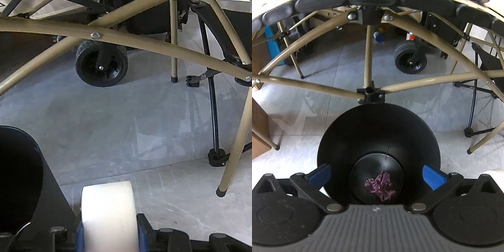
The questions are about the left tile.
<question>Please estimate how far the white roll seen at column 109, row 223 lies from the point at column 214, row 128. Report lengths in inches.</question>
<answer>About 20.3 in apart.</answer>
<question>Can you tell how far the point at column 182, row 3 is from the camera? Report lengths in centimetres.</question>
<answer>Looks like 83.9 cm.</answer>
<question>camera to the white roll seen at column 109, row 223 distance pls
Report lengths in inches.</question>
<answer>It's roughly 4.5 in from the lens.</answer>
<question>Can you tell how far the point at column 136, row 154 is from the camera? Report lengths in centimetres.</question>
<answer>The depth is 60.8 cm.</answer>
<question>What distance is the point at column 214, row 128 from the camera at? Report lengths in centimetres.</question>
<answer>That's 57.4 cm.</answer>
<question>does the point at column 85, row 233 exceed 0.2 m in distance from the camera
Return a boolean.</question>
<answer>False</answer>
